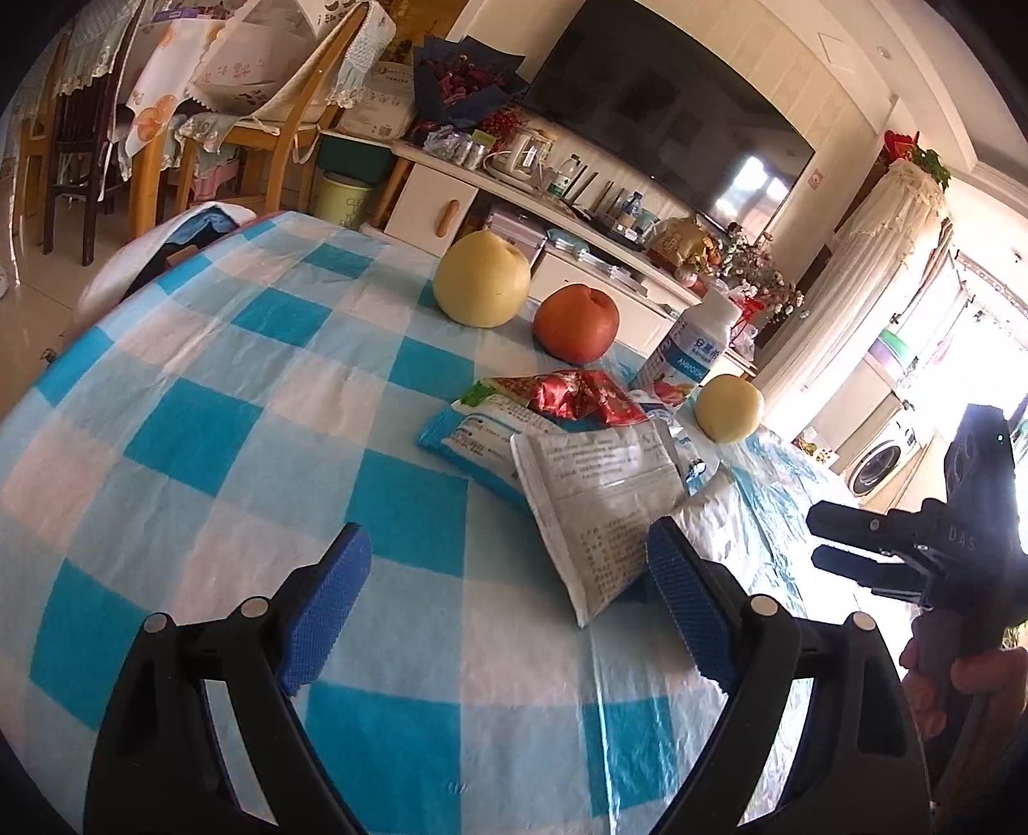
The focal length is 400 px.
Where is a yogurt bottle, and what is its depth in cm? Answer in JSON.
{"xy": [694, 343], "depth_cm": 33.0}
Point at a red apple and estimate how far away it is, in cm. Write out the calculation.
Location: (576, 323)
Opposite edges: (540, 305), (613, 341)
Size in pixels = √((613 - 540)² + (341 - 305)²) = 81 px
True size ≈ 7.3 cm
Distance = focal length · true size / size in pixels = 400 · 7.3 / 81 = 36.0 cm
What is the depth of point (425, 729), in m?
0.10
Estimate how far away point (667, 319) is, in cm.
145.1
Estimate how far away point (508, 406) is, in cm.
23.6
